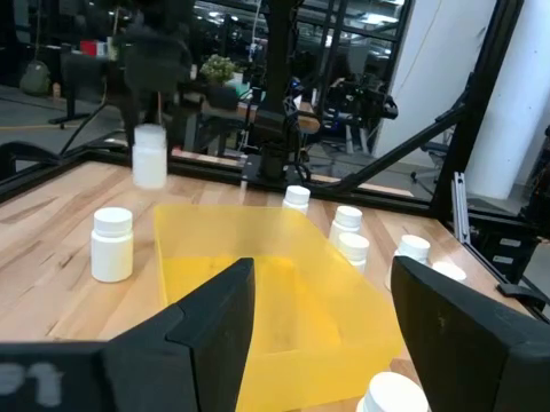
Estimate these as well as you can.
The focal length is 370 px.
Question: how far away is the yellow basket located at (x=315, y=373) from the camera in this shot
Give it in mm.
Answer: It's 267 millimetres away.

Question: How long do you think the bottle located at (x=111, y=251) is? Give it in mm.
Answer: I make the bottle located at (x=111, y=251) about 77 millimetres.

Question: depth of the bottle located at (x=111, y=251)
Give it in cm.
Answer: The depth is 36.9 centimetres.

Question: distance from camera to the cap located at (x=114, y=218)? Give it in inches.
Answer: Its depth is about 14.4 inches.

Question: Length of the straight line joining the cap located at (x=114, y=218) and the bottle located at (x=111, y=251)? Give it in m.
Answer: About 0.033 metres apart.

